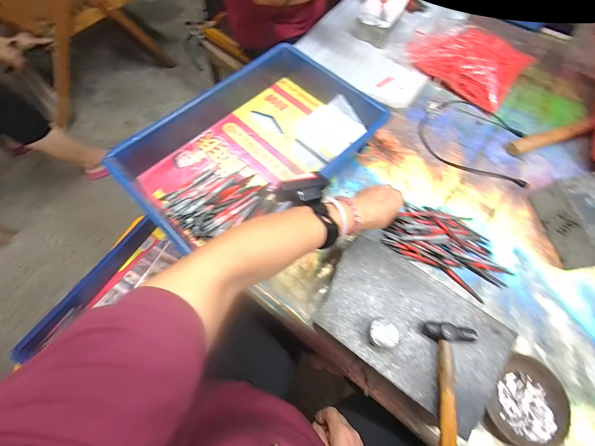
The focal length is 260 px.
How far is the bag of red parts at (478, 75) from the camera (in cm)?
58.6
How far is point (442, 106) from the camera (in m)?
0.530
